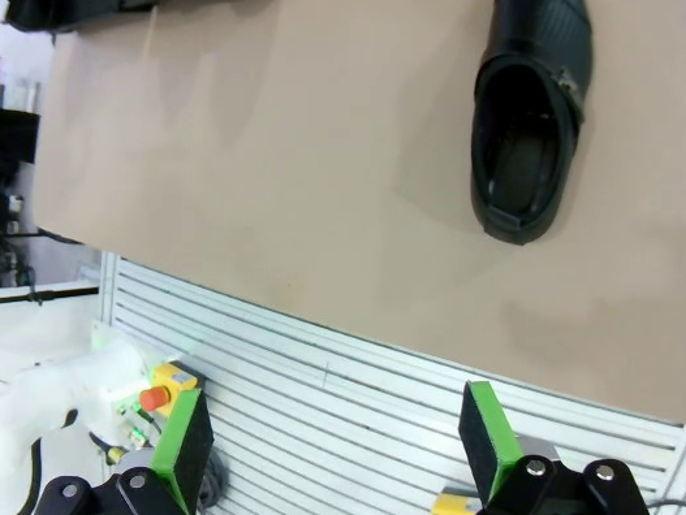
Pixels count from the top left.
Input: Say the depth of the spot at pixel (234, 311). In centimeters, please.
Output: About 71.2 cm.
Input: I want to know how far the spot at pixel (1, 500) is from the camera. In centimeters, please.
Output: Close to 124.2 cm.
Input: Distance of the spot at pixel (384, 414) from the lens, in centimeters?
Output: Around 60.6 cm.
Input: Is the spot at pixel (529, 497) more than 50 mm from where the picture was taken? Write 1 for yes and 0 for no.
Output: 1
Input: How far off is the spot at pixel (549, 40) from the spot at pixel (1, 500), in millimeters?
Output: That's roughly 1983 mm.
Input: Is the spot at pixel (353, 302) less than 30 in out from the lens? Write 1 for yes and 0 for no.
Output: 1
